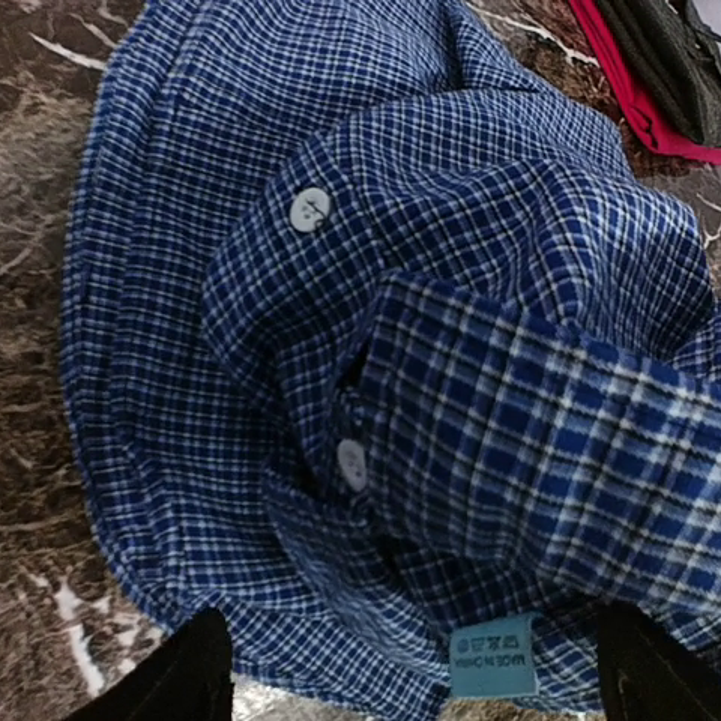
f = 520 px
camera to the cloth near column 579, row 431 distance pls
a. 148 mm
b. 80 mm
c. 44 mm
Answer:
b
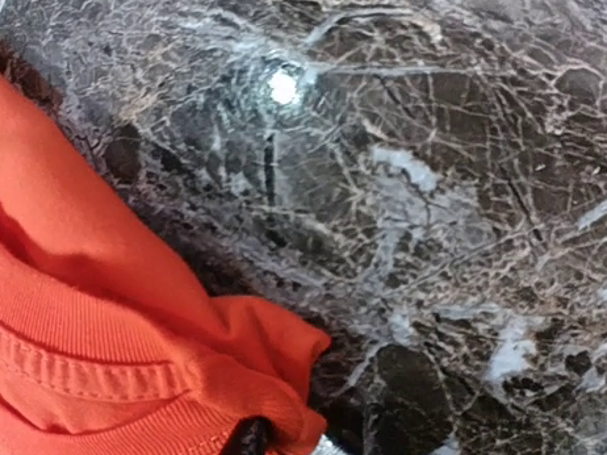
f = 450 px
camera to the orange cloth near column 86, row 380 distance pls
a. 150 mm
b. 87 mm
Answer:
b
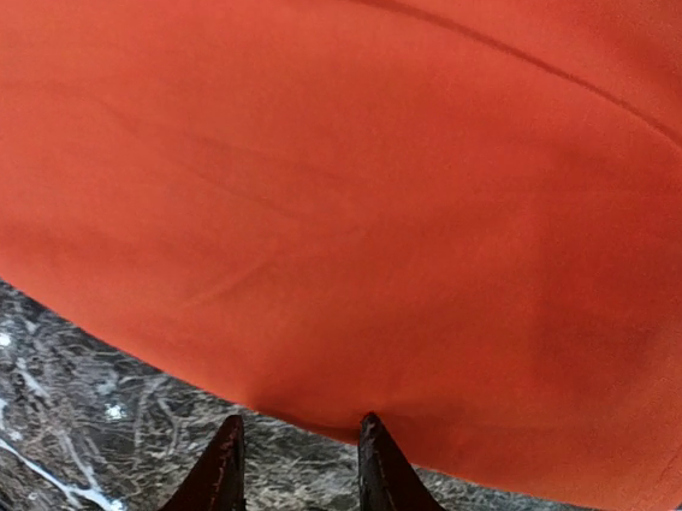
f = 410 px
camera to the orange cloth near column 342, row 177 distance pls
a. 152 mm
b. 485 mm
c. 272 mm
d. 85 mm
Answer:
d
